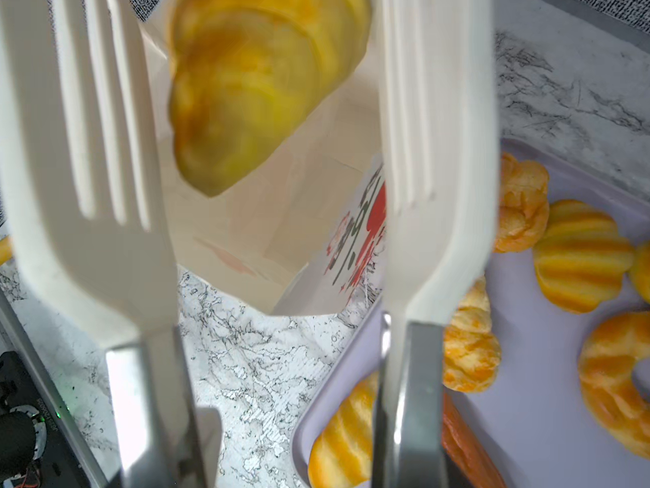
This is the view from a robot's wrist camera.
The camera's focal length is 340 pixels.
Q: how far is the golden croissant near (261, 58) from pixel (97, 396) in real life
A: It comes to 45 centimetres.
Q: Give me the range from the camera to the golden croissant near (261, 58).
A: Looks like 9 centimetres.
Q: Is pixel (516, 46) in front of pixel (14, 91), as seen from the camera?
A: No.
Q: Tell me by how much pixel (97, 396) is farther from the camera than pixel (512, 352).
A: By about 5 centimetres.
Q: Depth to pixel (577, 244), please.
A: Pixel (577, 244) sits about 31 centimetres away.
Q: For this image, determine the depth of pixel (578, 161).
A: Roughly 36 centimetres.
Q: Distance of pixel (573, 368) from the lens?
A: Depth: 33 centimetres.
